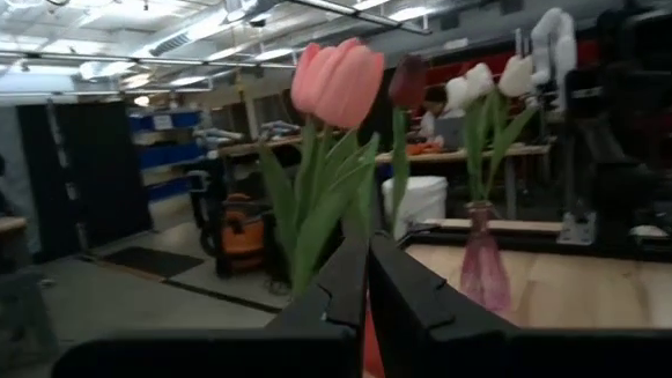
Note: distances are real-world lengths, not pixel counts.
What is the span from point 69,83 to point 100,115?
34.69 inches

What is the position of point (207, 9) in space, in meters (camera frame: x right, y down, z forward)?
(-1.728, -2.412, 5.030)

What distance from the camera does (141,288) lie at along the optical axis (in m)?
2.978

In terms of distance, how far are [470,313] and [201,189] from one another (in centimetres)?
412.5

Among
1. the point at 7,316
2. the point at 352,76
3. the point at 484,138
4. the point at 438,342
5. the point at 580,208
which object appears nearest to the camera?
the point at 438,342

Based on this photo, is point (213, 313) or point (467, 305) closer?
point (467, 305)

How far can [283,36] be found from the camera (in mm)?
5344

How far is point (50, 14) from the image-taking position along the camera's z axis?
430.8cm

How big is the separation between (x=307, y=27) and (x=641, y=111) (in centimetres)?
537.6

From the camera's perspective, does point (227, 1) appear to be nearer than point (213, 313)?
No

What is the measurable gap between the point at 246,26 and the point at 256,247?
3.785 m

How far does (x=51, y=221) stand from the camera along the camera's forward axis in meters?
3.847

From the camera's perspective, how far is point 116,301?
281.7 centimetres

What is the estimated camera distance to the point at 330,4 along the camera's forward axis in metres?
4.611

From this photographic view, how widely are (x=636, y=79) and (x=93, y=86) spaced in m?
5.752

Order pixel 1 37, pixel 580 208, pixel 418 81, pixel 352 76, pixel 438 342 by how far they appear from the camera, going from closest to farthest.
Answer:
pixel 438 342
pixel 352 76
pixel 418 81
pixel 580 208
pixel 1 37

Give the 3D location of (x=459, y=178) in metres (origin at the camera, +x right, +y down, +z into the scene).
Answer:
(1.026, -0.086, 3.094)

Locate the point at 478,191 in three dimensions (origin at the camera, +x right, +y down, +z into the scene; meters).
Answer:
(0.198, 0.003, 0.518)

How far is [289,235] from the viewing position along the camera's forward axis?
23.3 cm

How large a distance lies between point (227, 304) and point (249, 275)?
1.438 feet

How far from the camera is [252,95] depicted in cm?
545.7

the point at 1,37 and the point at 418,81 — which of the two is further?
the point at 1,37

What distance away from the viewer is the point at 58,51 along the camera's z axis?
4562 mm
